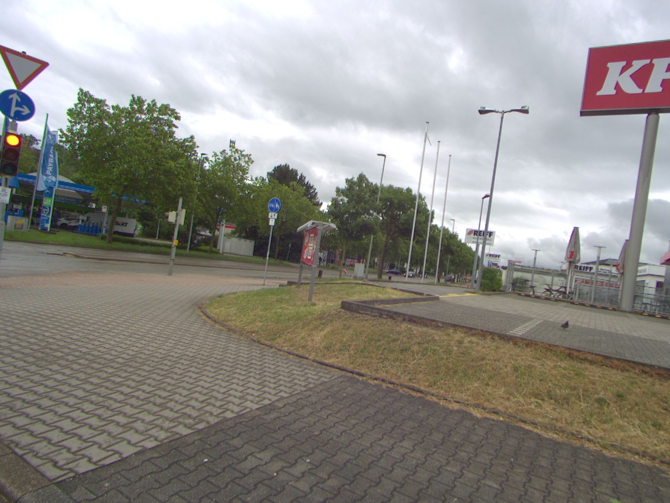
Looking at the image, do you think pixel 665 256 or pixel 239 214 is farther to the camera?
pixel 239 214

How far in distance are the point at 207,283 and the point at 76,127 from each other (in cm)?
2970

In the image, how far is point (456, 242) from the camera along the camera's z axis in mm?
60152

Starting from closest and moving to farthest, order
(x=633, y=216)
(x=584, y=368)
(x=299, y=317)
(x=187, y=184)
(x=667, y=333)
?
(x=584, y=368) < (x=299, y=317) < (x=667, y=333) < (x=633, y=216) < (x=187, y=184)

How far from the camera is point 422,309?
8.40 m

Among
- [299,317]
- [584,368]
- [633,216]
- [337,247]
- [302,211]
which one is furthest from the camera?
[337,247]

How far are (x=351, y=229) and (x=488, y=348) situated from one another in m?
23.5

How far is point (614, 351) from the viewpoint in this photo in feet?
19.5

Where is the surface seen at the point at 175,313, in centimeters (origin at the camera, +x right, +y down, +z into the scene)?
(-295, 111, 783)

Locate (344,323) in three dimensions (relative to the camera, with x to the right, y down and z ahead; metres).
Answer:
(0.16, 1.08, 6.41)

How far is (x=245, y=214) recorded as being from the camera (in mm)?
49657

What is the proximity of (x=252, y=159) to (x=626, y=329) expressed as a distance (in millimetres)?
44412

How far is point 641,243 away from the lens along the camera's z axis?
17893 millimetres

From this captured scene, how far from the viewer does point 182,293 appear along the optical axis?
11050 mm

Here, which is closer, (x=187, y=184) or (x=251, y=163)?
(x=187, y=184)

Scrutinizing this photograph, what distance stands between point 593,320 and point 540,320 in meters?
3.23

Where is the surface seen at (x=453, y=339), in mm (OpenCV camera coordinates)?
(1622, 1161, 5538)

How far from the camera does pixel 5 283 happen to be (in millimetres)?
9546

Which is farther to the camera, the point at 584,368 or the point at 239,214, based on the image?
the point at 239,214

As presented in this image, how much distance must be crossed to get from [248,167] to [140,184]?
1662 centimetres

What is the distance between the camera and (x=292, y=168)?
249ft

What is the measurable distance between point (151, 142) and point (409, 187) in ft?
72.7

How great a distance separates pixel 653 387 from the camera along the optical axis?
4327 mm
